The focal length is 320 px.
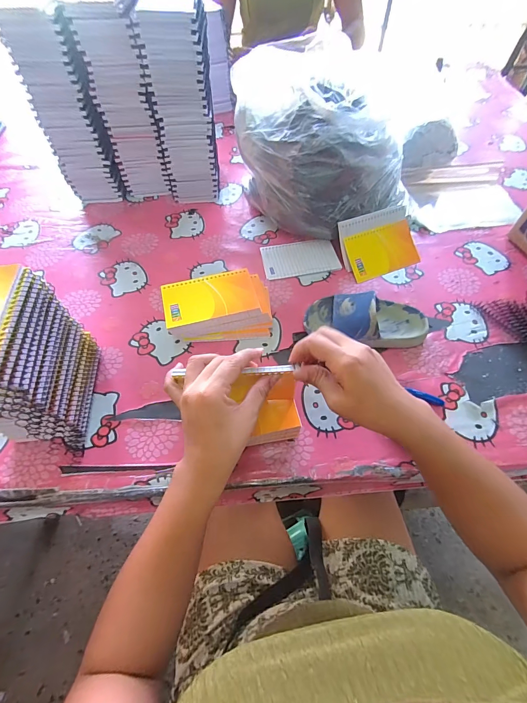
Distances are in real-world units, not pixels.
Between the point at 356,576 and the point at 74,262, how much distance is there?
68.9 cm

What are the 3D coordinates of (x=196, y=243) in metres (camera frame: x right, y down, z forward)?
(-0.126, -0.204, 0.607)

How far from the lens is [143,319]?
51.5 cm

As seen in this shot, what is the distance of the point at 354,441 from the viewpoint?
0.408 m

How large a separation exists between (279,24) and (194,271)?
1.111 m

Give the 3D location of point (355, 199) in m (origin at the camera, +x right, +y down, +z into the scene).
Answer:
(0.151, -0.249, 0.527)

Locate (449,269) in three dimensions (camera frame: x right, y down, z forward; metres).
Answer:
(0.326, -0.144, 0.565)

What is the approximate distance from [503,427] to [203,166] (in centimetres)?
65.2

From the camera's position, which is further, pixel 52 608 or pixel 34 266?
pixel 52 608

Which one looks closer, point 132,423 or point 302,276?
point 132,423

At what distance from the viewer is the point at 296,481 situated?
384 millimetres

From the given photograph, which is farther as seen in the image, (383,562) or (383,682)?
(383,562)

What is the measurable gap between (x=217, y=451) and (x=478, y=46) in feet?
7.137

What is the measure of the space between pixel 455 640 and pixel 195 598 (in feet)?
1.260

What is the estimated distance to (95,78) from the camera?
0.521 meters

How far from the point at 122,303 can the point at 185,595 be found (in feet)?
1.378

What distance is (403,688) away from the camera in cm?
18.1

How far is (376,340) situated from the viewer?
1.499 ft

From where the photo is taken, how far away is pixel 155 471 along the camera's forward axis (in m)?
0.388

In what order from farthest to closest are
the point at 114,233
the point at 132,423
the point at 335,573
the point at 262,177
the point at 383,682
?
1. the point at 114,233
2. the point at 262,177
3. the point at 335,573
4. the point at 132,423
5. the point at 383,682

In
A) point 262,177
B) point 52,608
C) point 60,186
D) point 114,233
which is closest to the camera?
point 262,177

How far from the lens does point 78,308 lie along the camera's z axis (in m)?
0.528

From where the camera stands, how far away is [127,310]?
0.526 m
